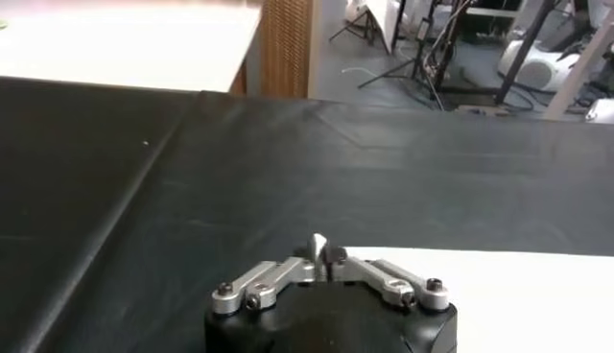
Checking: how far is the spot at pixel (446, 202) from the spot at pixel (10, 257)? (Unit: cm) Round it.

Roughly 34 cm.

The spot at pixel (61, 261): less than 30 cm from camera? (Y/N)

Y.

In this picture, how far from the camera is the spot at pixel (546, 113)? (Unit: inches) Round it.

Roughly 61 in.

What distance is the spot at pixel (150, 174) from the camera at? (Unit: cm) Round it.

Roughly 28 cm.

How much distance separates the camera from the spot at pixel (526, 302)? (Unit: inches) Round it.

Roughly 8 in.

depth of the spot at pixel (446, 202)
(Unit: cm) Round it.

Roughly 28 cm.

